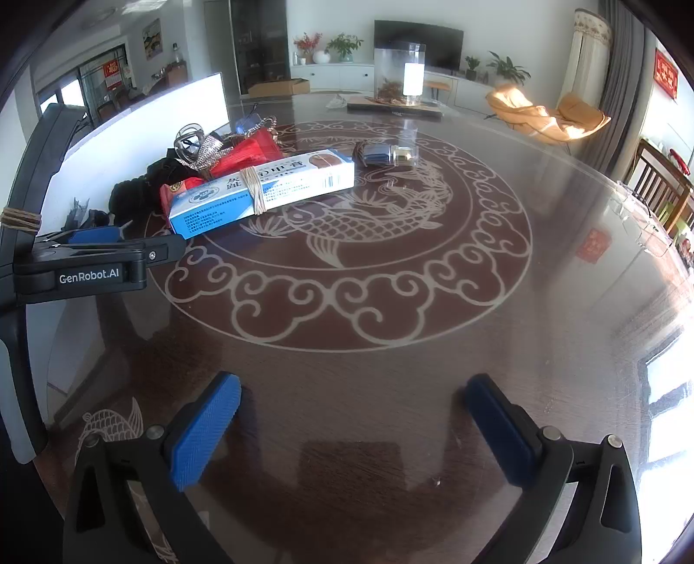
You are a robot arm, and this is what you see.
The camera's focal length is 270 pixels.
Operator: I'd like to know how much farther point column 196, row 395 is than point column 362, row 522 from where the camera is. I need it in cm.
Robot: That's about 3.0 cm.
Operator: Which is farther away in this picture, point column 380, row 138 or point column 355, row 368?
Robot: Looks like point column 380, row 138.
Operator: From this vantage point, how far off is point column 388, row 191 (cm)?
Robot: Close to 20.5 cm.
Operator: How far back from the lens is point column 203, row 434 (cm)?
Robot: 7.3 cm.
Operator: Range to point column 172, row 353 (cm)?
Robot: Approximately 12.2 cm.
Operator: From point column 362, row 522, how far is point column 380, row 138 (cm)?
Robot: ~34.4 cm
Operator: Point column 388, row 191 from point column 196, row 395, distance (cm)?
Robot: Close to 19.7 cm.
